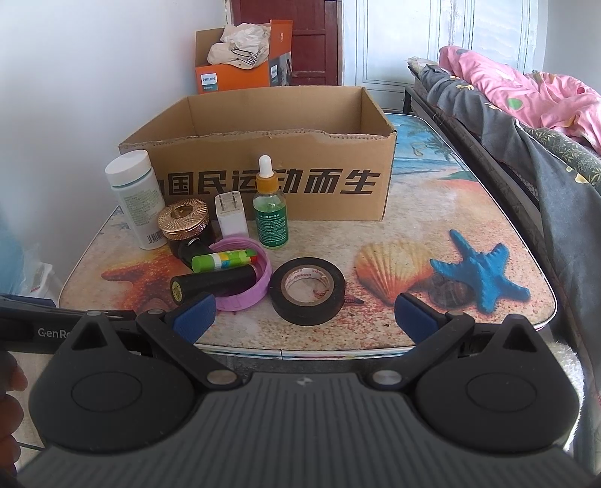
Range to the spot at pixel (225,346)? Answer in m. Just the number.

0.215

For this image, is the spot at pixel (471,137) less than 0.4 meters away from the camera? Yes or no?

no

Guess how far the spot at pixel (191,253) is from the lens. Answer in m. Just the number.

0.240

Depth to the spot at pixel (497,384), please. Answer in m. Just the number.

0.045

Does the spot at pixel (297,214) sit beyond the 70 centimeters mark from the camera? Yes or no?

no

